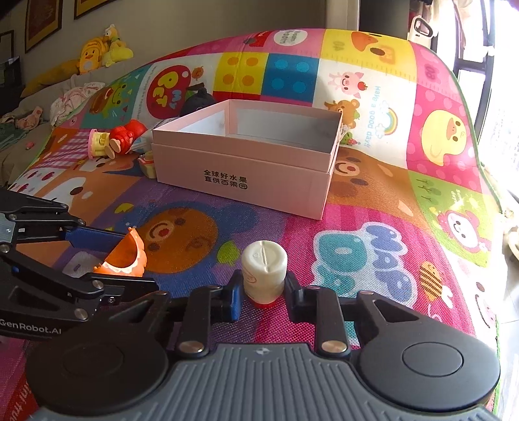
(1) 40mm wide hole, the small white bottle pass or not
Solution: Yes
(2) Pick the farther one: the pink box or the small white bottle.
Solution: The pink box
